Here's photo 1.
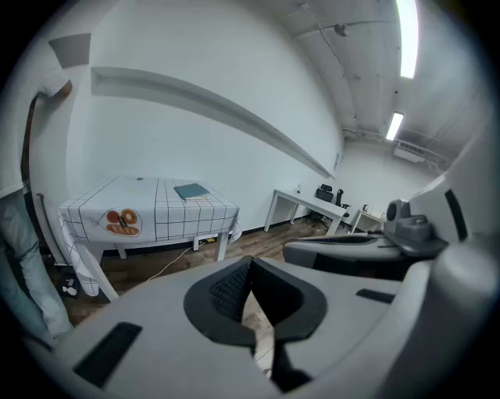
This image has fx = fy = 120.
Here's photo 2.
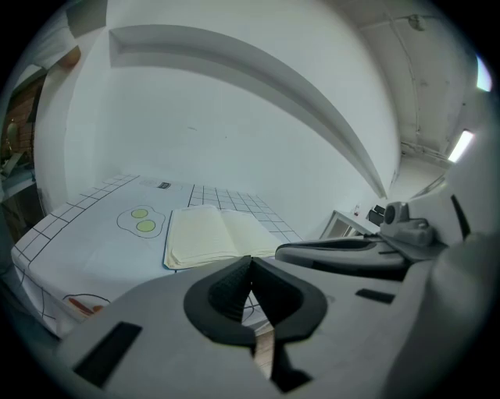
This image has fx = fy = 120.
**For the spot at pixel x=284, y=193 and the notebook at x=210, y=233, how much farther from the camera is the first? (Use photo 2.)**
0.57 m

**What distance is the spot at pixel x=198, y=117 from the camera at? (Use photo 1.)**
0.81 m

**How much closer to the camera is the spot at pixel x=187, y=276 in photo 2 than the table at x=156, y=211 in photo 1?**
0.31 m

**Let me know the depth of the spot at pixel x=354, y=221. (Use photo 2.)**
1.07 m

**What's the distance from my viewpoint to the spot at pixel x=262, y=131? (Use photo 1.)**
1.25 m

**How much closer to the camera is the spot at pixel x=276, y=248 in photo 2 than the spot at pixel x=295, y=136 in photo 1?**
1.18 m

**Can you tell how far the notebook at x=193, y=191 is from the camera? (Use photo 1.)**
0.61 m

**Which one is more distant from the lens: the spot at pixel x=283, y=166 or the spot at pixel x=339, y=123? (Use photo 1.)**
The spot at pixel x=339, y=123

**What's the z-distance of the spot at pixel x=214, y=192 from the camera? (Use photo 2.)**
0.58 m

